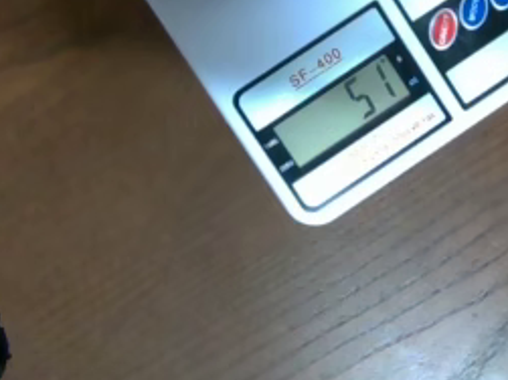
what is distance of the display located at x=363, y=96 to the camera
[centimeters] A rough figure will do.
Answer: Approximately 25 centimeters.
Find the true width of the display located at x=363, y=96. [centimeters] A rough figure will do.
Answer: Best guess: 2 centimeters.
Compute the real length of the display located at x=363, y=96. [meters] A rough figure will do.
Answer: I make the display located at x=363, y=96 about 0.05 meters.
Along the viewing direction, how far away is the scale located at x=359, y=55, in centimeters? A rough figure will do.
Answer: It's about 25 centimeters away.
